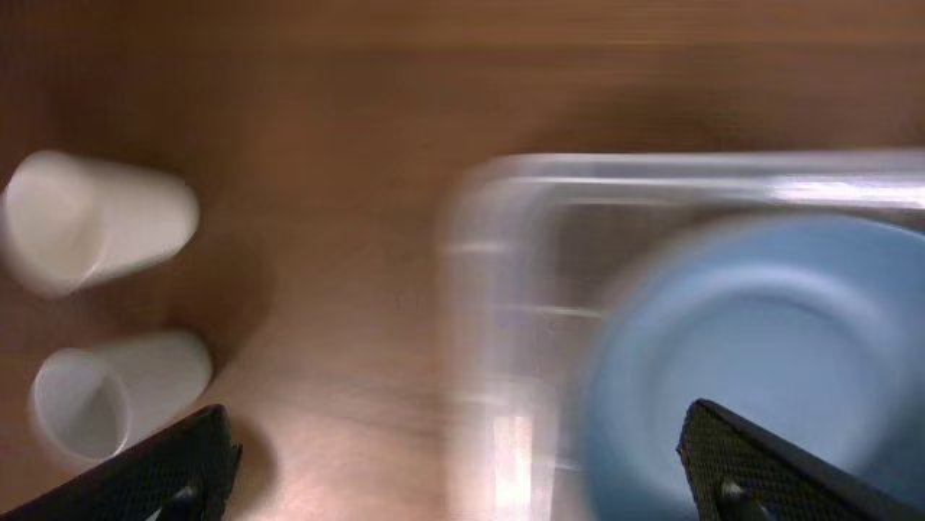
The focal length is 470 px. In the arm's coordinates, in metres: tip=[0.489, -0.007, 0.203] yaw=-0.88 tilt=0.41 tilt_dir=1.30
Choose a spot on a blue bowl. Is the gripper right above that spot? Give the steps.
Blue bowl: pixel (769, 324)
Going straight down, the gripper lands at: (543, 276)
Error right in the picture ~ 0.122 m
Error up in the picture ~ -0.017 m
Picture right, in the arm's axes = (cos(yaw), sin(yaw)) = (cos(-0.88), sin(-0.88)) = (0.637, -0.771)
Picture up, in the arm's axes = (-sin(yaw), cos(yaw)) = (0.771, 0.637)
Move = error right * picture right + error up * picture up = 0.122 * (0.637, -0.771) + (-0.017) * (0.771, 0.637) = (0.065, -0.105) m
New position = tip + move = (0.489, -0.007) + (0.065, -0.105) = (0.554, -0.112) m
Distance to move = sqrt(0.065**2 + (-0.105)**2) = 0.123 m
Lined up (within 0.02 m)? 0.123 >= 0.02, so no
